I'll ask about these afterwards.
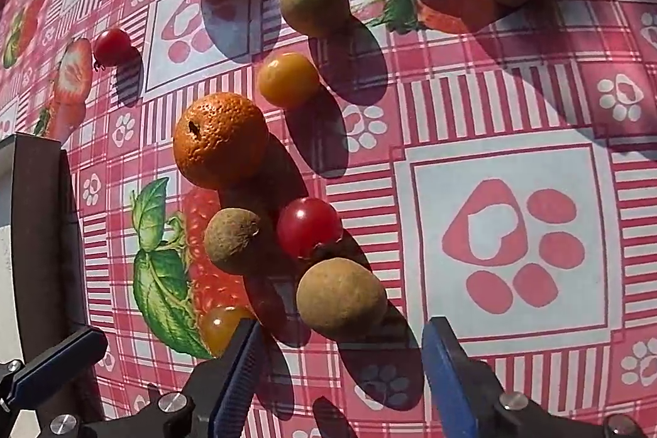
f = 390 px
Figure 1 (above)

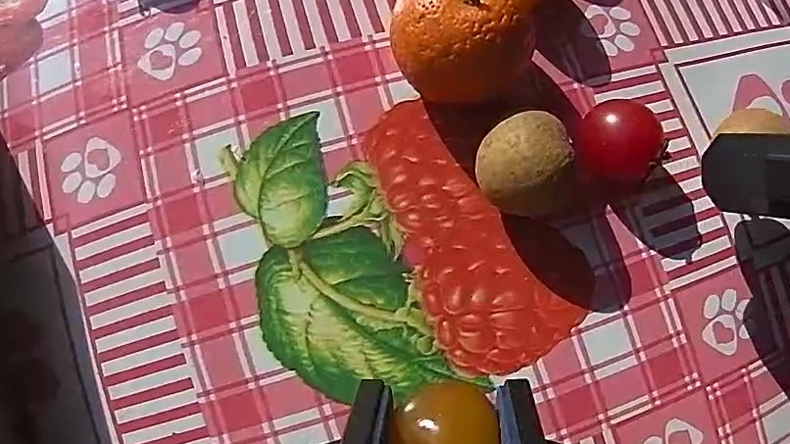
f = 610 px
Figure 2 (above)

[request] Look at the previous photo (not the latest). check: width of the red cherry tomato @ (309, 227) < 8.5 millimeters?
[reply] nope
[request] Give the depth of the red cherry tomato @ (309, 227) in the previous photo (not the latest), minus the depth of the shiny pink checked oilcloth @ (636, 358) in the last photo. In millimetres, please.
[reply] -33 millimeters
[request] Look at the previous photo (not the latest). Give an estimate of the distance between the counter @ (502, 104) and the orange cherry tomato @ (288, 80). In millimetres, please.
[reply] approx. 74 millimeters
